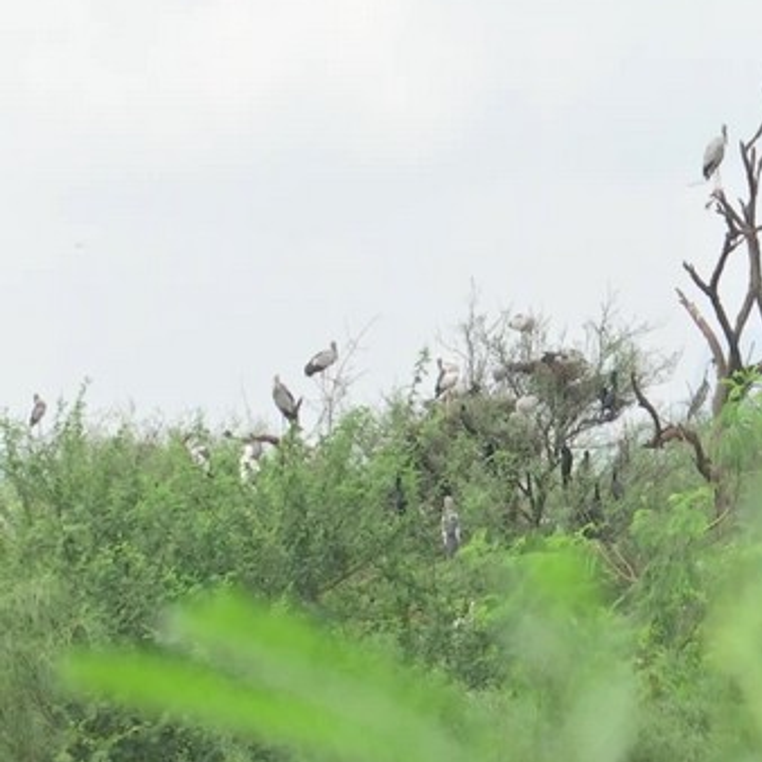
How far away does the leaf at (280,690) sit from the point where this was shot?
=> ~0.332 metres
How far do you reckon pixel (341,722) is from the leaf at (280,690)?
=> ~0.007 metres
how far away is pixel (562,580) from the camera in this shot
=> ~0.337 metres
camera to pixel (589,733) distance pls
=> ~0.337 metres
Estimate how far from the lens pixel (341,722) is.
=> ~0.332 metres
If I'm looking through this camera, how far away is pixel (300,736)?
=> ~0.332 metres
